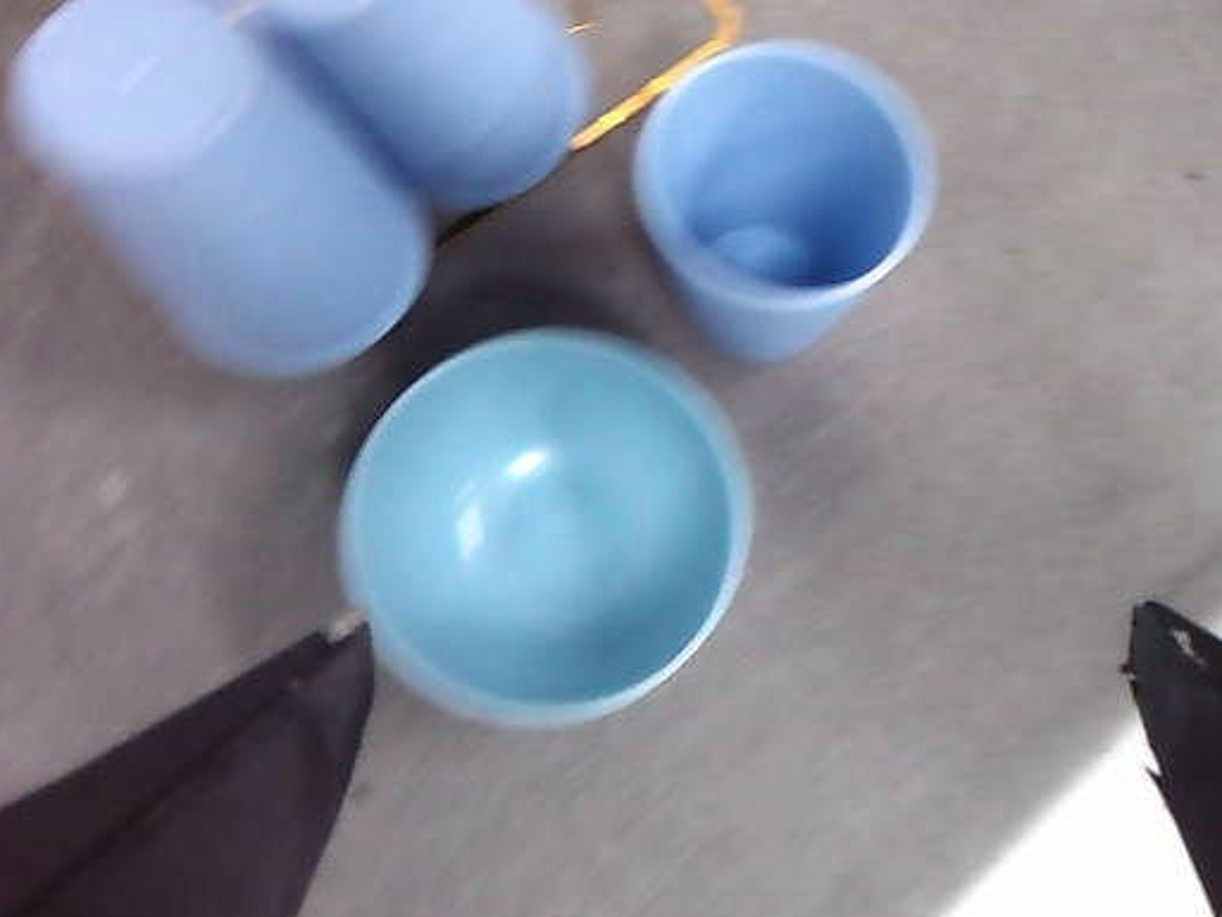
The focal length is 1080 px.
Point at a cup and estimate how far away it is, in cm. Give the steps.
Pixel: (272, 239)
Edges: (47, 19), (371, 342)
Size in the image = sqrt((371 - 47)^2 + (342 - 19)^2) = 457 px
Real size: about 12.4 cm
Depth = focal length * real size / size in the image = 1080 * 12.4 / 457 = 29.3 cm
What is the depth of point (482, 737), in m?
0.36
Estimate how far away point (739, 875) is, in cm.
35.8
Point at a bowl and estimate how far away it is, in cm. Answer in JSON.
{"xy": [549, 510], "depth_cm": 37.7}
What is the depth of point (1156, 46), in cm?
45.9
